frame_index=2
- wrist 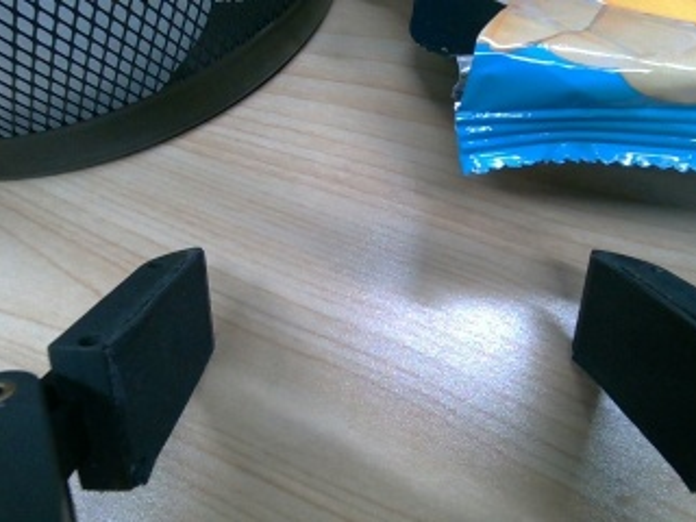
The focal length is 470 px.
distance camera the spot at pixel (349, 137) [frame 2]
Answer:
Roughly 14.0 centimeters.
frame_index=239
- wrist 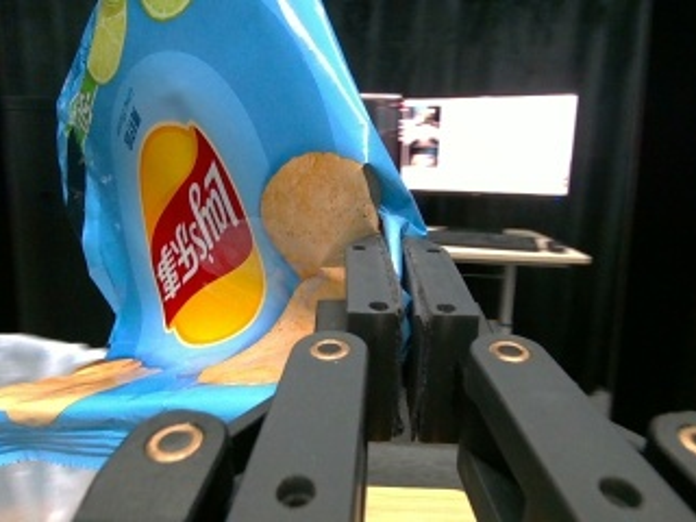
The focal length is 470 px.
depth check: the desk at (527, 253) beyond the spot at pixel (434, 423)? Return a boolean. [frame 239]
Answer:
True
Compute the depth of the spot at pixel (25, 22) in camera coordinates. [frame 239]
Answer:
Roughly 213.9 centimeters.
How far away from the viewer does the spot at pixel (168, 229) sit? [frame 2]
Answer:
Roughly 12.6 centimeters.
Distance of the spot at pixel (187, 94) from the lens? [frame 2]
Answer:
Roughly 13.1 centimeters.
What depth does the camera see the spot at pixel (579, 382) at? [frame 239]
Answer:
Roughly 213.5 centimeters.
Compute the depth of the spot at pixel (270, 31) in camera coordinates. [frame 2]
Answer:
Roughly 13.9 centimeters.
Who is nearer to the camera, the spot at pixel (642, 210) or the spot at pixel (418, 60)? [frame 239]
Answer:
The spot at pixel (642, 210).
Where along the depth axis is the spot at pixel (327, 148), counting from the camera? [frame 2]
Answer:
Roughly 13.9 centimeters.
